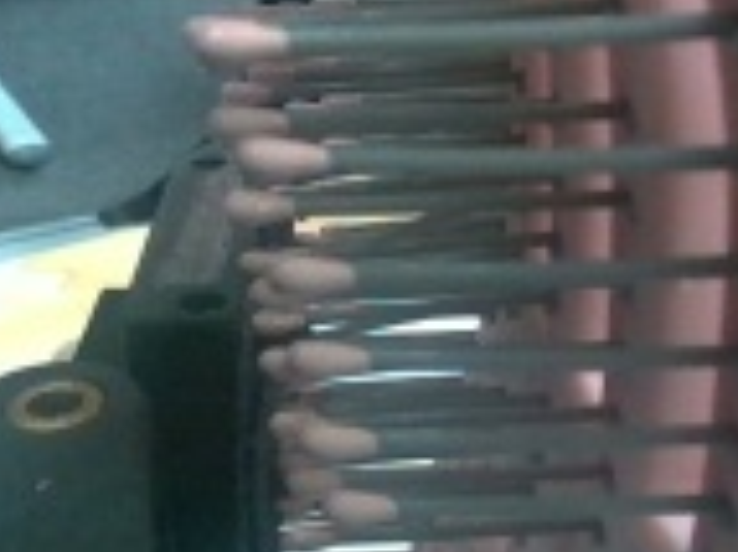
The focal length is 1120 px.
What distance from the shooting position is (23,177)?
1.57 m

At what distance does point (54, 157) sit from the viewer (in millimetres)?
1641

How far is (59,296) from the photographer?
515 millimetres

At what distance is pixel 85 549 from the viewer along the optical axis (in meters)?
0.06

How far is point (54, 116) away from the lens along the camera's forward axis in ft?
5.64

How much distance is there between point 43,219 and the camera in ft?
5.00

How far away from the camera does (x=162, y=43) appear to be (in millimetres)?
1995

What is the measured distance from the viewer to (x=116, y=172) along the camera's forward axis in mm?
1658
